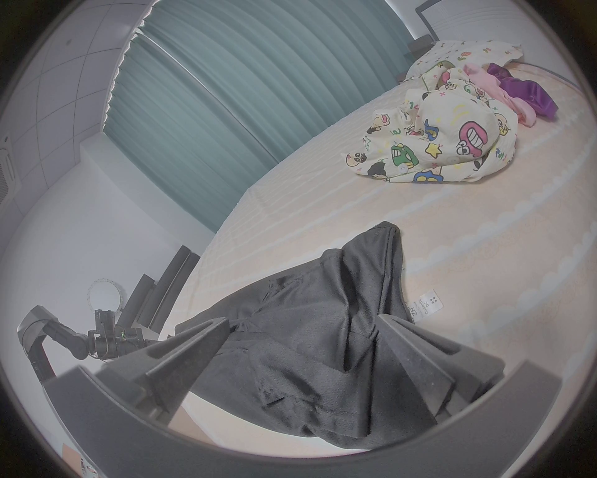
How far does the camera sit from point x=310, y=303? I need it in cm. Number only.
18.0
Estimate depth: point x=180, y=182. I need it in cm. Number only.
181.1
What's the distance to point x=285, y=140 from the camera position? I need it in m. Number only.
1.394
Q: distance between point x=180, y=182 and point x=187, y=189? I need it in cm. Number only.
14.1
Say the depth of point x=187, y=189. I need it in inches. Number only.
74.6
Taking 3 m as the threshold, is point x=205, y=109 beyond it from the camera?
no
